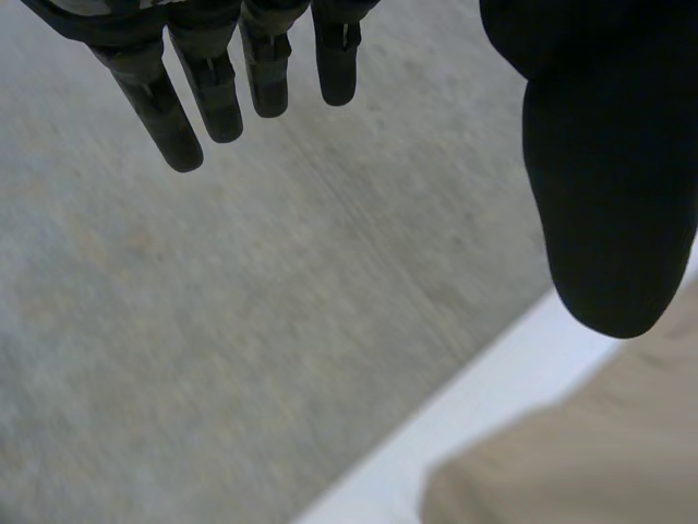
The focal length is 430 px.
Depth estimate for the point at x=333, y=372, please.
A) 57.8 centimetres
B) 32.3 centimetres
A

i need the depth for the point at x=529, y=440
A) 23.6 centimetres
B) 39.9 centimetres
B

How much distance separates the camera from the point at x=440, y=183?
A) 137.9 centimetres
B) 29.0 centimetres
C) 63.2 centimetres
C

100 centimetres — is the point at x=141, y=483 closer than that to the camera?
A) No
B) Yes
B

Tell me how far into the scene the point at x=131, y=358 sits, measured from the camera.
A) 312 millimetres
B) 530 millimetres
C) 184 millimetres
B

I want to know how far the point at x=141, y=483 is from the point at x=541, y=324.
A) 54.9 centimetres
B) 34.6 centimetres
A

